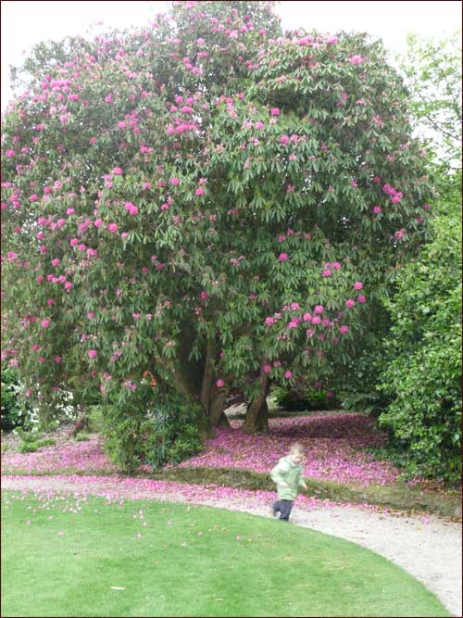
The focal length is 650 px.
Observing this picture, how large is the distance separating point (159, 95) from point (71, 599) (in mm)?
7704

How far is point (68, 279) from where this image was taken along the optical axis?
9484mm

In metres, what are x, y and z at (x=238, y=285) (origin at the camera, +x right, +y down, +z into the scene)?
(0.10, -0.34, 9.52)

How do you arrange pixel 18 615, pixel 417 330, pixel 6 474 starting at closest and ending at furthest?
pixel 18 615 → pixel 6 474 → pixel 417 330

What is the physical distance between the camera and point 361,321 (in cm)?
982

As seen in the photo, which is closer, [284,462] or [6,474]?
[6,474]

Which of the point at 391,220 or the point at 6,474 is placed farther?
the point at 391,220

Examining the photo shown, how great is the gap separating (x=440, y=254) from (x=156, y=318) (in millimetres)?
3926

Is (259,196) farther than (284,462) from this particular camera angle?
Yes

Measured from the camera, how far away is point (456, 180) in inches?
496

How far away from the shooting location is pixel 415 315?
876 centimetres

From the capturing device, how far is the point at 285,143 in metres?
8.82

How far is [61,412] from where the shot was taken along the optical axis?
10.8 meters

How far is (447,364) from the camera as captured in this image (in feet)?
25.3

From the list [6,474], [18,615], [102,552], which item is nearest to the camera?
[18,615]

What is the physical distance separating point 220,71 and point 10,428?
6.26 metres

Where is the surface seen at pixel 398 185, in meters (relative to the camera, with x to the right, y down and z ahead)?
(2.51, -1.85, 9.82)

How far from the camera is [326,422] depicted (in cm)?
1471

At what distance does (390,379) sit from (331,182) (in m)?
2.89

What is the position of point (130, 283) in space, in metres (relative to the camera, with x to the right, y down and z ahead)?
(-1.44, -0.37, 9.32)

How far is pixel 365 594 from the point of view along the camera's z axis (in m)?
4.93

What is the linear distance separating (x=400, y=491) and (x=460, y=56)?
11.1m

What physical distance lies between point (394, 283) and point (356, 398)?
2016 mm
